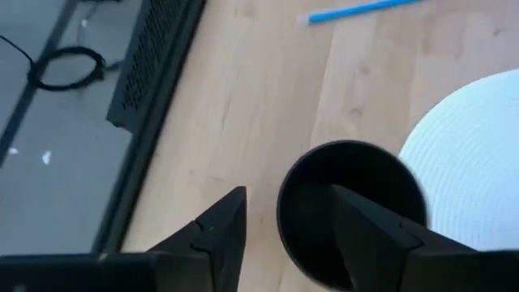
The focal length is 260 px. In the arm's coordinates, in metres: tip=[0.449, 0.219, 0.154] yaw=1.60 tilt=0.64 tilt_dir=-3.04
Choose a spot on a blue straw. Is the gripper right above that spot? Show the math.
Blue straw: pixel (321, 16)
Spot straight below the gripper: (282, 212)
Gap right in the picture: about 0.050 m
Gap up in the picture: about 0.216 m
Picture right, in the arm's axes = (cos(yaw), sin(yaw)) = (cos(1.60), sin(1.60)) = (-0.029, 1.000)
Picture up, in the arm's axes = (-sin(yaw), cos(yaw)) = (-1.000, -0.029)
Move = gap right * picture right + gap up * picture up = 0.050 * (-0.029, 1.000) + 0.216 * (-1.000, -0.029) = (-0.217, 0.044) m
Goal = tip + move = (0.449, 0.219) + (-0.217, 0.044) = (0.232, 0.263) m
Length of the move = sqrt((-0.217)^2 + 0.044^2) = 0.221 m
Lined up (within 0.02 m)? 0.221 >= 0.02, so no
